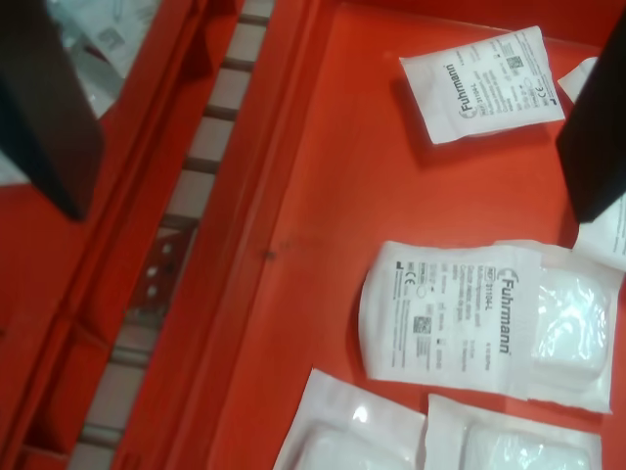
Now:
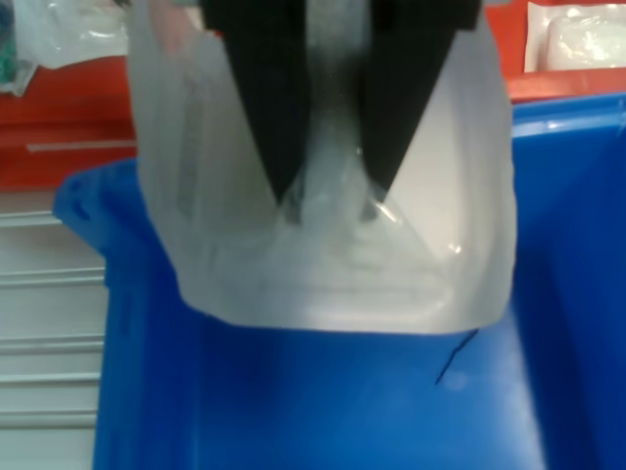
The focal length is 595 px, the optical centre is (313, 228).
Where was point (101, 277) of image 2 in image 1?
out of view
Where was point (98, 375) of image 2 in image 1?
out of view
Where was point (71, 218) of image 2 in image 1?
out of view
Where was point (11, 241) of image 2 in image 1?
out of view
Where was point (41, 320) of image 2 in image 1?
out of view
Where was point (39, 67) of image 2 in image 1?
out of view
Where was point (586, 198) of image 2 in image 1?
out of view
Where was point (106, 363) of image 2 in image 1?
out of view
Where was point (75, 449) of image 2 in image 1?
out of view
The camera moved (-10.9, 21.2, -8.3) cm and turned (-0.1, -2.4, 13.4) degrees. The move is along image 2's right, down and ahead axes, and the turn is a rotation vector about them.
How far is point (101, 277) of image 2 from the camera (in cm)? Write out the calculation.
Match in image 1: out of view, so can't triangulate
Estimated depth ≈ 35.0 cm
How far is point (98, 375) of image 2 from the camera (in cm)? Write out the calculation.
Match in image 1: out of view, so can't triangulate
Estimated depth ≈ 32.6 cm
